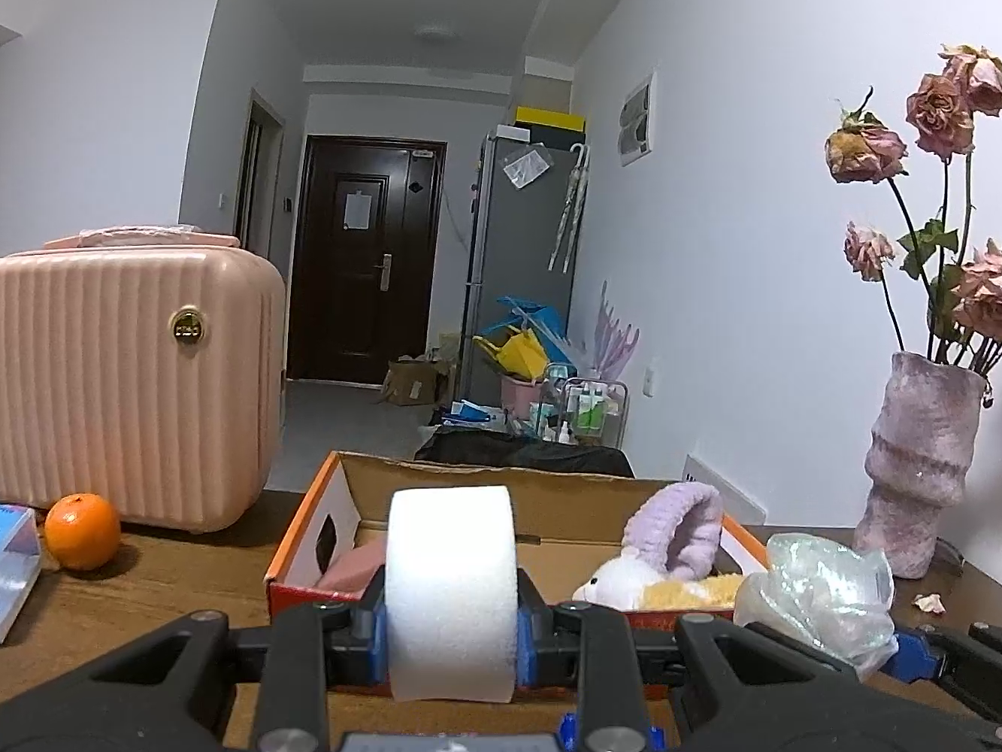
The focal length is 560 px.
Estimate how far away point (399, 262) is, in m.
4.556
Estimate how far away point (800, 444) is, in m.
1.004
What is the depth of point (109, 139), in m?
2.107
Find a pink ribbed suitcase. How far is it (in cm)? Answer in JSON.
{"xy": [125, 354], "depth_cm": 38.0}
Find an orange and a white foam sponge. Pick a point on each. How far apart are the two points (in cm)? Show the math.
Orange: at (83, 531), depth ≈ 34.6 cm
White foam sponge: at (450, 541), depth ≈ 12.6 cm
Offset across the image ≈ 27.6 cm
Depth offset = 34.6 − 12.6 = 22.0 cm
Straight-line distance = √(offset across the image² + depth offset²) = √(27.6² + 22.0²) = 35.3 cm
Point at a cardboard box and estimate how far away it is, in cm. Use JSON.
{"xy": [571, 521], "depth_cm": 51.2}
